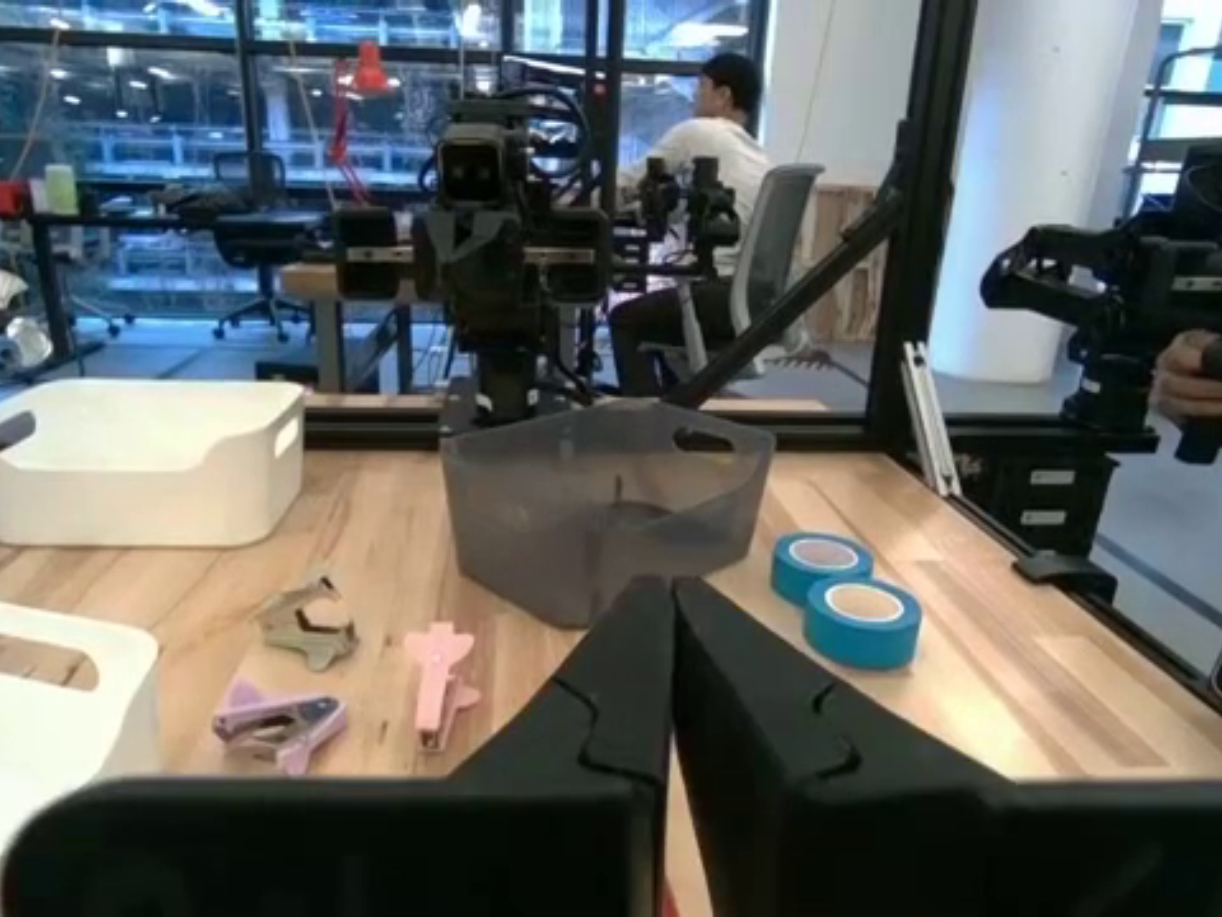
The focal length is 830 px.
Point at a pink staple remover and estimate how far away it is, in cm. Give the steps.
Location: (441, 648)
Opposite edges: (437, 622), (450, 726)
Apparent size = √((450 - 437)² + (726 - 622)²) = 105 px
Actual size ≈ 4.8 cm
Depth = focal length × actual size / apparent size = 830 × 4.8 / 105 = 37.9 cm
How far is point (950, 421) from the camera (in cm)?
82.7
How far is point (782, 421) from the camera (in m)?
0.83
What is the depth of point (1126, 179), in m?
3.98
